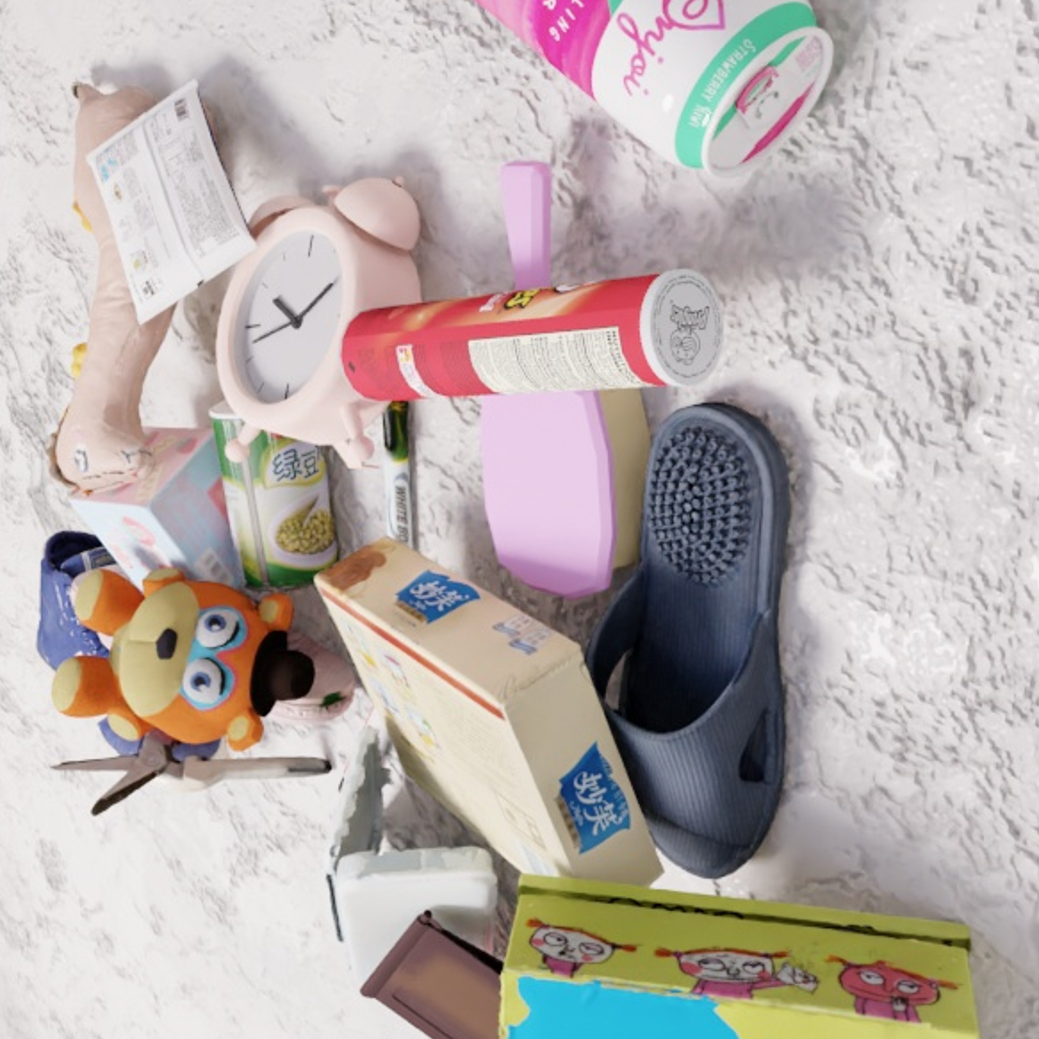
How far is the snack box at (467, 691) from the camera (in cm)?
89.5
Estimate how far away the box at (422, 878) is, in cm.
100.2
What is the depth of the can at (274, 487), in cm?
104.0
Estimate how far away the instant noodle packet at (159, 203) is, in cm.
98.2
